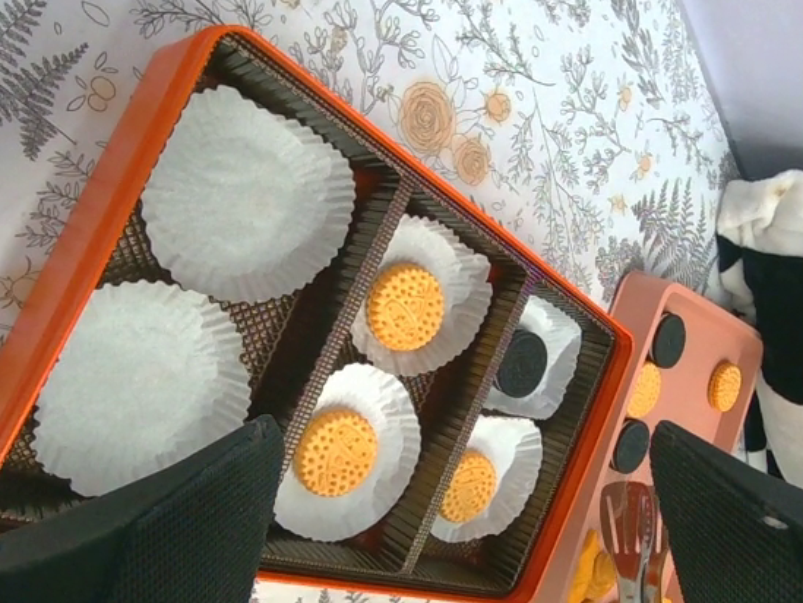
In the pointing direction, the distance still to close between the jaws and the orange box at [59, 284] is 7.7 centimetres.
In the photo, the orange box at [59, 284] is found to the left of the gripper.
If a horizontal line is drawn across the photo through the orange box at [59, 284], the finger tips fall below it.
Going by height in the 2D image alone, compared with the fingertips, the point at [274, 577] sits lower.
